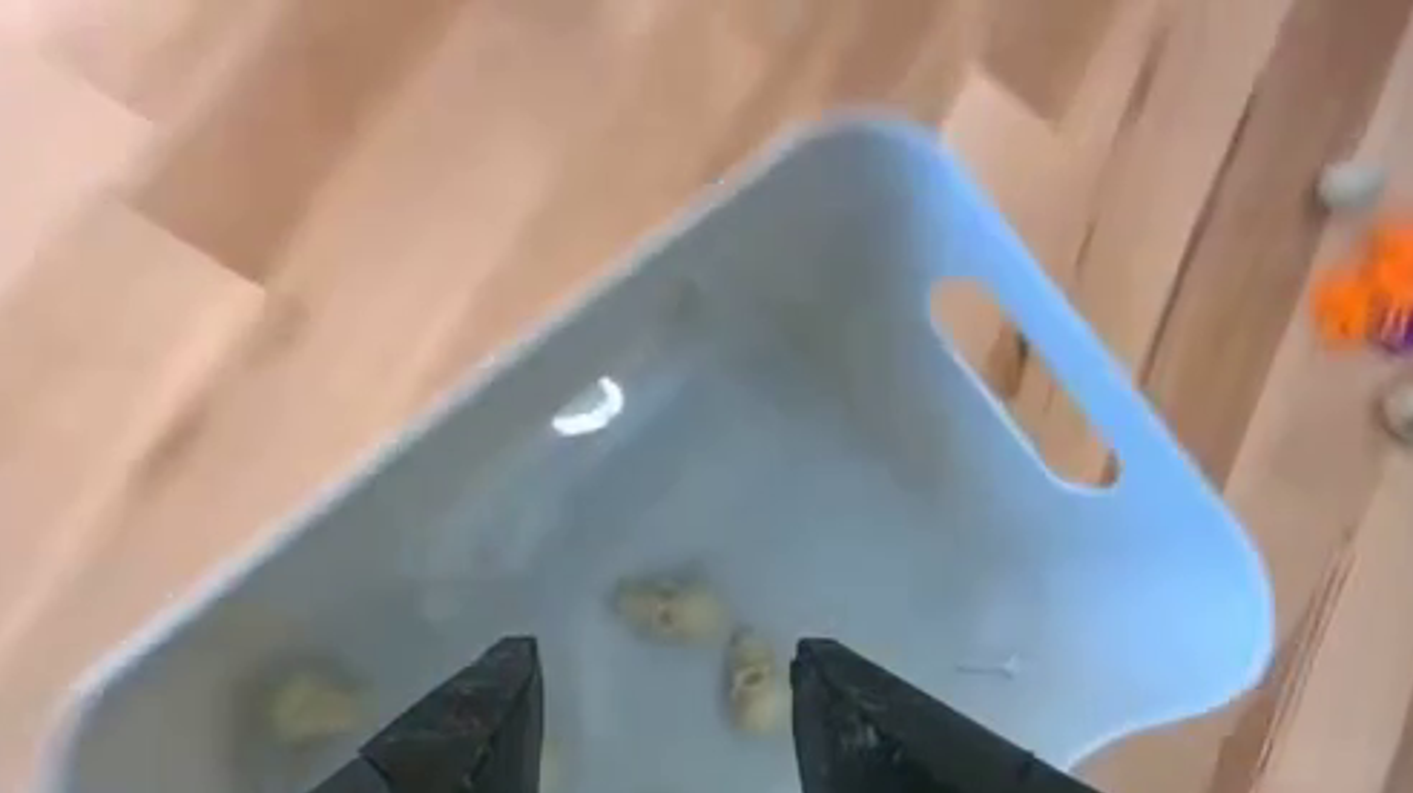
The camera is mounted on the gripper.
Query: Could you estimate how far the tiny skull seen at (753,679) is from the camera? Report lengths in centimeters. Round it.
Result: It's 24 centimeters away.
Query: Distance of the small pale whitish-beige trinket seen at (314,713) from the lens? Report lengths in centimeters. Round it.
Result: I'd estimate 22 centimeters.
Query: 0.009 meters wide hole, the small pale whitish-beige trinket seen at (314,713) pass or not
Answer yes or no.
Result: no
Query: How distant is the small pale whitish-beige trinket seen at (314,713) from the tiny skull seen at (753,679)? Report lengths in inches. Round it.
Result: About 4 inches.
